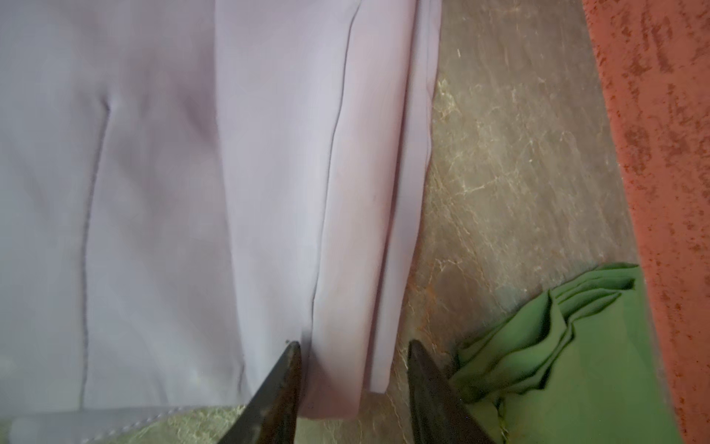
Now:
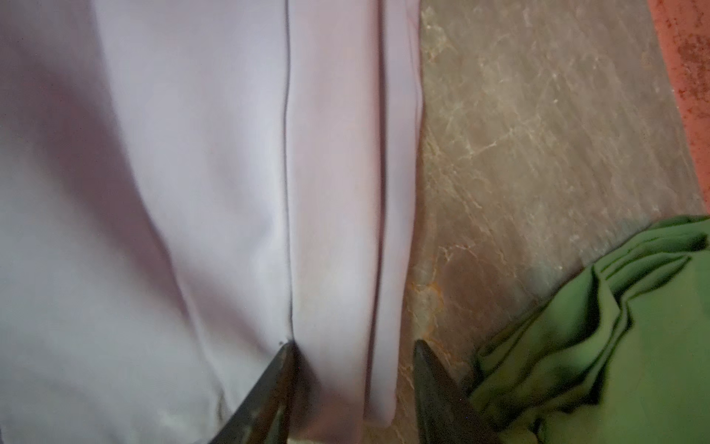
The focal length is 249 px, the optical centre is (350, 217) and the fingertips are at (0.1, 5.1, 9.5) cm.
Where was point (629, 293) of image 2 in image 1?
[574, 316]
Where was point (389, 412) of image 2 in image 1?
[385, 381]
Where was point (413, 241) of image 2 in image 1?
[415, 252]
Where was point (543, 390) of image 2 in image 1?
[505, 378]
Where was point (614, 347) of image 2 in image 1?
[559, 353]
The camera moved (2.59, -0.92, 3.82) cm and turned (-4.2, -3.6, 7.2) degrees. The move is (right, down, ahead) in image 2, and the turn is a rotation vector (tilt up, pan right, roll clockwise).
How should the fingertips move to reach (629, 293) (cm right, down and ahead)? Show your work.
In image 1: (574, 316)
Lens distortion: small, but non-square pixels can throw off triangulation
Estimated depth ≈ 16.3 cm
Right of the camera ≈ 18.3 cm
Down from the camera ≈ 4.7 cm
Offset = (right, down, depth) - fingertips = (18.3, 4.7, 16.3) - (0.1, 5.1, 9.5) = (18.2, -0.4, 6.8) cm
Between the fingers? no
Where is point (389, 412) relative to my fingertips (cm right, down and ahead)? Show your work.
In image 1: (385, 381)
Lens distortion: small
Without the rotation = (385, 381) rotated by (4.2, 3.6, -7.2) degrees = (418, 352)
Shift in y = 352 - 412 = -60 px
Pixels from centre = 352 - 217 = 135 px
Depth = (focal length × move down - pixels from centre × move ahead) / shift = (249 × (-0.92) - 135 × 3.82) / (-60) = (-229.08 - 515.7) / (-60) = -744.78 / (-60) = 12.4 cm
Right of the camera ≈ 1.9 cm
Down from the camera ≈ 9.1 cm
Offset = (right, down, depth) - fingertips = (1.9, 9.1, 12.4) - (0.1, 5.1, 9.5) = (1.8, 4.0, 2.9) cm
Between the fingers? no
